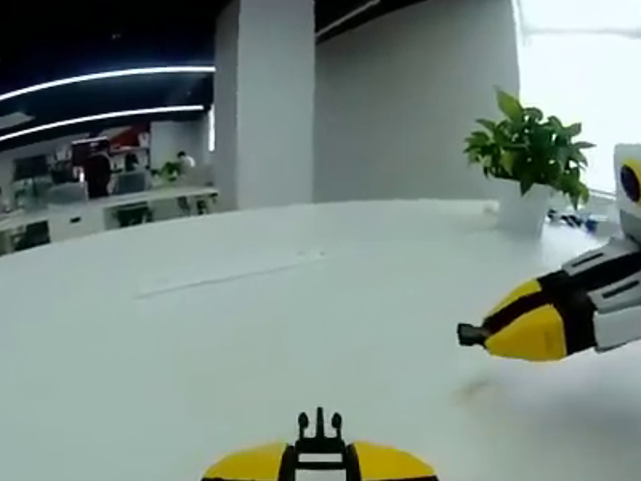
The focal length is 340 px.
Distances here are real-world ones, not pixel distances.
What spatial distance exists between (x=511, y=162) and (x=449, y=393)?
710 millimetres

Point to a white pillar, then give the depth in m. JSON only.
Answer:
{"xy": [263, 101], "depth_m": 2.585}

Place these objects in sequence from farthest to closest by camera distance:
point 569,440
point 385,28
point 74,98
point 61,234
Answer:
point 74,98, point 385,28, point 61,234, point 569,440

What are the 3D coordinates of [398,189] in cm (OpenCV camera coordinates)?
(67.7, -44.9, 289.7)

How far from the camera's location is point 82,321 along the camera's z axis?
0.796 feet

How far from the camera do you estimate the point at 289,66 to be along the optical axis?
2.640m

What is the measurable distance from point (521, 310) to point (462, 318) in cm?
9.1

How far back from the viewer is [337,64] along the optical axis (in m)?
3.337

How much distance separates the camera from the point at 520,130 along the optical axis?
71.6 centimetres

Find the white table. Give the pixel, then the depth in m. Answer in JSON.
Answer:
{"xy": [103, 366], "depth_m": 0.182}

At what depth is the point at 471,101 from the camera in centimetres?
219.5

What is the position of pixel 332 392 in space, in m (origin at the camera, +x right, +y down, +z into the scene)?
(0.007, 0.084, 0.176)

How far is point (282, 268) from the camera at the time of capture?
39.0cm

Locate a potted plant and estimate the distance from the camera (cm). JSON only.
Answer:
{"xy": [526, 157], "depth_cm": 69.2}

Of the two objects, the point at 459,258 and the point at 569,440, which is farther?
the point at 459,258

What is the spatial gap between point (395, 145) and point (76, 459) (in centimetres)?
301.9

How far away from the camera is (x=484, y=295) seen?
1.053 feet

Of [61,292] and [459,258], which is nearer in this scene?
[61,292]

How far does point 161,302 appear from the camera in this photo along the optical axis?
0.949ft

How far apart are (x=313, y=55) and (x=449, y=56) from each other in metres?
1.176
